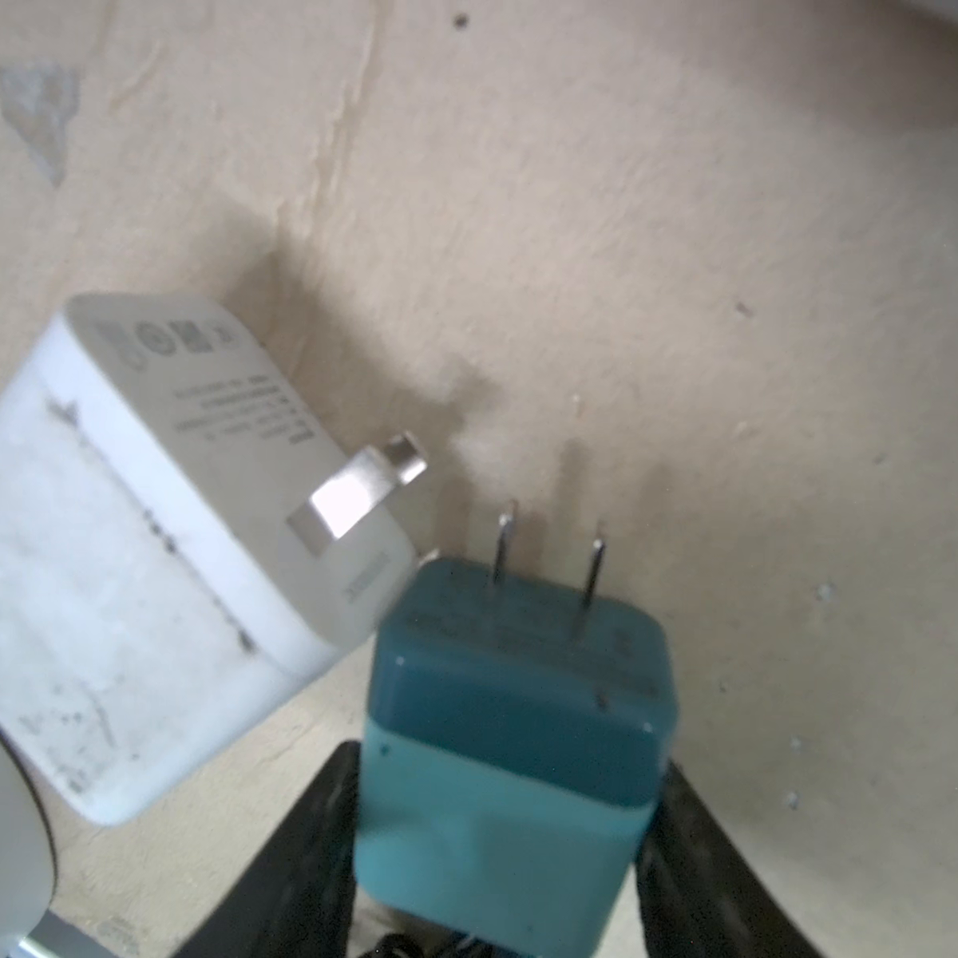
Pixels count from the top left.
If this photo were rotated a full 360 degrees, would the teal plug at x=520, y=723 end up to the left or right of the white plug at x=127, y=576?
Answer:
Right
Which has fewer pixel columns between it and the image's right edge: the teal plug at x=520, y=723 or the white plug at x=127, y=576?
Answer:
The teal plug
